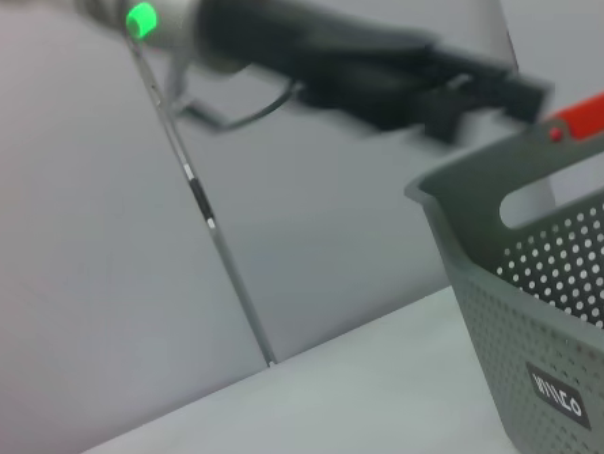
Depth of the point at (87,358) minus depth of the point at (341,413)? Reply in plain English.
The point at (87,358) is farther from the camera than the point at (341,413) by 13.3 cm.
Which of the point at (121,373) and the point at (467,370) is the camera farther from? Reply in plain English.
Ranking the point at (121,373) and the point at (467,370) by depth, the farther comes out as the point at (121,373).
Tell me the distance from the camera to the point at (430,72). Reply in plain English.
The point at (430,72) appears at a camera distance of 45.8 cm.
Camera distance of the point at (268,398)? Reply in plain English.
The point at (268,398) has a depth from the camera of 76.9 cm.
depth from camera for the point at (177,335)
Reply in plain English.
The scene depth at the point at (177,335) is 82.9 cm.
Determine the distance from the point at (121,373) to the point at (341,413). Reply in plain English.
The distance of the point at (121,373) from the point at (341,413) is about 25.7 cm.
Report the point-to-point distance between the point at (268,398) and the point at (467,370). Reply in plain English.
Between the point at (268,398) and the point at (467,370), the distance is 19.9 cm.
